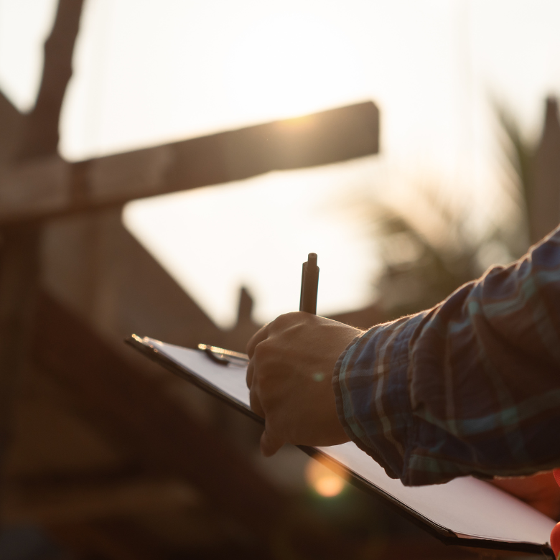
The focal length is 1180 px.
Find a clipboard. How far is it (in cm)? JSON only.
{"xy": [423, 506], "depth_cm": 79.1}
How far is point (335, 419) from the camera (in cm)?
70.5
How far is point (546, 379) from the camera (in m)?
0.63
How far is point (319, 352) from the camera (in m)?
0.73
